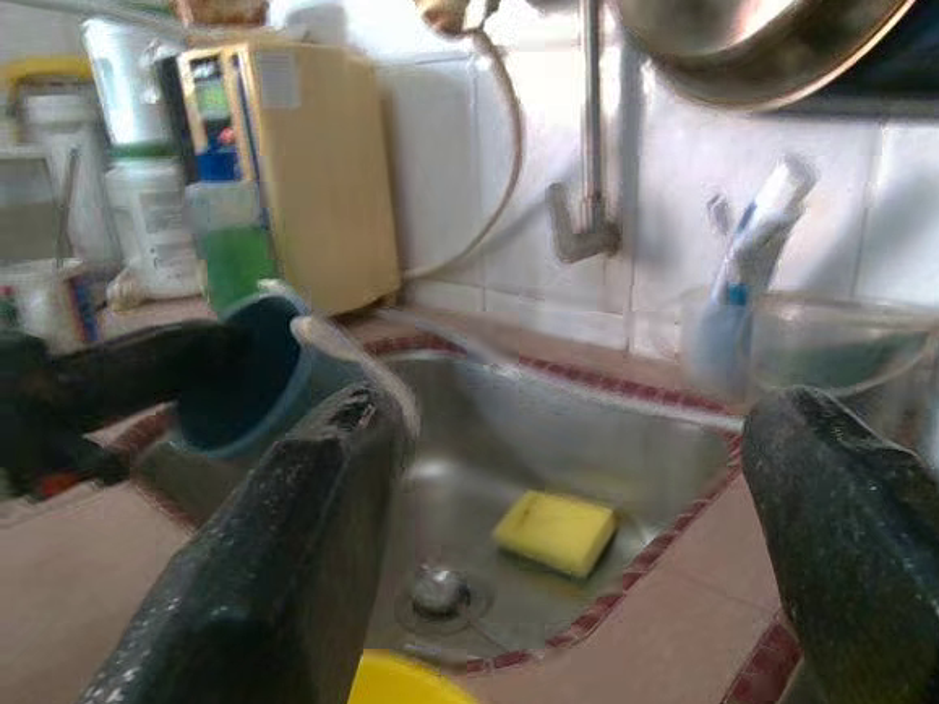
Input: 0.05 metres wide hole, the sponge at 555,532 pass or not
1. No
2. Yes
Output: 1.
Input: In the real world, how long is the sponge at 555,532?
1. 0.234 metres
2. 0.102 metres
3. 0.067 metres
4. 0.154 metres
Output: 2.
